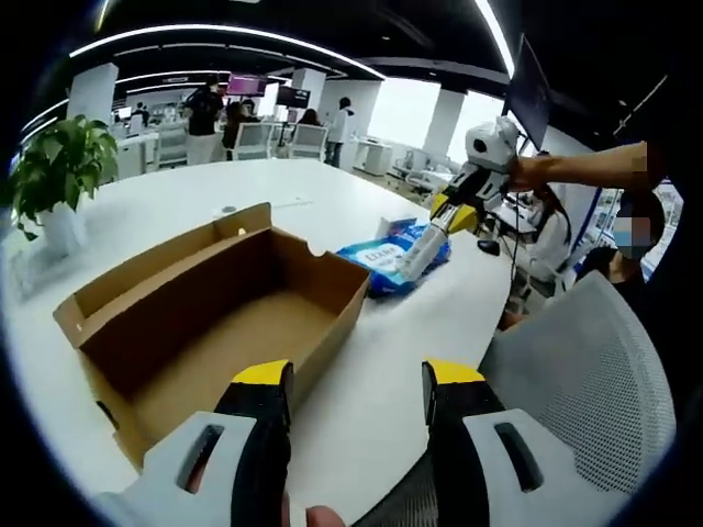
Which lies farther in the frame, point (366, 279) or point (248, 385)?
point (366, 279)

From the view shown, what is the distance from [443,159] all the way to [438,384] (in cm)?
486.0

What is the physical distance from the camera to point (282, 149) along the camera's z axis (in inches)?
122.67

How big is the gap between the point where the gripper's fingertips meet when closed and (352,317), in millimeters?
122

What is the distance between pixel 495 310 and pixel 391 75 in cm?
607.6

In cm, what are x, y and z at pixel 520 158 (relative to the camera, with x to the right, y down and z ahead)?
(25.5, -16.3, 27.7)

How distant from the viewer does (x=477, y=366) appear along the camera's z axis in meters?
0.28

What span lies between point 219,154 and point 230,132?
426mm

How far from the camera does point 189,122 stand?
1.73 meters

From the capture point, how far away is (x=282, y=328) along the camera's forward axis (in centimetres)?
26.6

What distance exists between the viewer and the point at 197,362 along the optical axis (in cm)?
18.8

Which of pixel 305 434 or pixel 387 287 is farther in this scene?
pixel 387 287

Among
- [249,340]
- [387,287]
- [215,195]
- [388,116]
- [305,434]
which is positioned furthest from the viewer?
[388,116]

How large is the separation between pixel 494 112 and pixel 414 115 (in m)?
1.84

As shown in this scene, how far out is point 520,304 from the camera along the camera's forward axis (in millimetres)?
1531

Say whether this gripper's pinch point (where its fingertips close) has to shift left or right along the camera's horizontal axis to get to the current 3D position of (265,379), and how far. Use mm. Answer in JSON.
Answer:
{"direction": "left", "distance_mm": 37}

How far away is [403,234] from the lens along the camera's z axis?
48.6 cm

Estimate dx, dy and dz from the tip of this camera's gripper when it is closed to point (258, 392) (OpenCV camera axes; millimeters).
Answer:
(-36, 0, -52)

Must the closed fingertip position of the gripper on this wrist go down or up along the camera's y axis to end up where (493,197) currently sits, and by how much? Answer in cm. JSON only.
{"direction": "up", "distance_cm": 14.0}

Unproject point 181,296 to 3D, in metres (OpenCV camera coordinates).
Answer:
(-0.184, 0.037, 0.186)

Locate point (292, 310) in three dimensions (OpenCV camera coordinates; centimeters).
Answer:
(-9.0, 6.5, 29.6)

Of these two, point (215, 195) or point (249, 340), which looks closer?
point (249, 340)

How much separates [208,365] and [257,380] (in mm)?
176

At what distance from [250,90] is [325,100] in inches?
151.72

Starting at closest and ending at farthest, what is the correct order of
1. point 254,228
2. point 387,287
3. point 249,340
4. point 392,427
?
point 392,427 < point 249,340 < point 254,228 < point 387,287

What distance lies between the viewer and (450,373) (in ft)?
0.30

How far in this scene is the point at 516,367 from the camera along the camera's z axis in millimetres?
236
